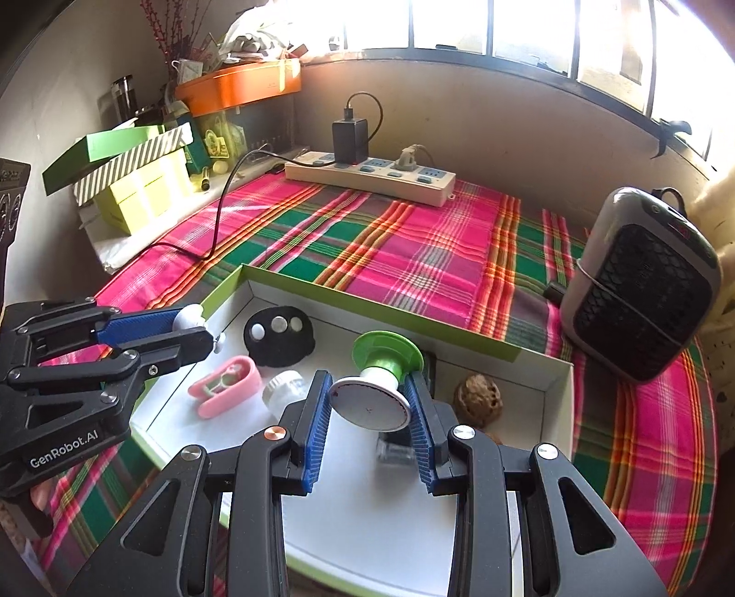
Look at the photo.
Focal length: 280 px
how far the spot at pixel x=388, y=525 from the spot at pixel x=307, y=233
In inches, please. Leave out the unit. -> 10.7
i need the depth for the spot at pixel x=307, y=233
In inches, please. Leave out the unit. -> 11.4
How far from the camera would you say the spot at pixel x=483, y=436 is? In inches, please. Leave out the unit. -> 3.0
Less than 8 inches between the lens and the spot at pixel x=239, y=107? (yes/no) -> No
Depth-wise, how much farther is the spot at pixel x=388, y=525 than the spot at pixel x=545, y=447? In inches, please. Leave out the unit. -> 1.9
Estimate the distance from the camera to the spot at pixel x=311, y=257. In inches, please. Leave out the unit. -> 10.1
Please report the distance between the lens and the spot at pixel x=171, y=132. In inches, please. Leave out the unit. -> 12.0
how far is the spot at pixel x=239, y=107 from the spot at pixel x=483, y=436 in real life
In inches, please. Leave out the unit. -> 22.0
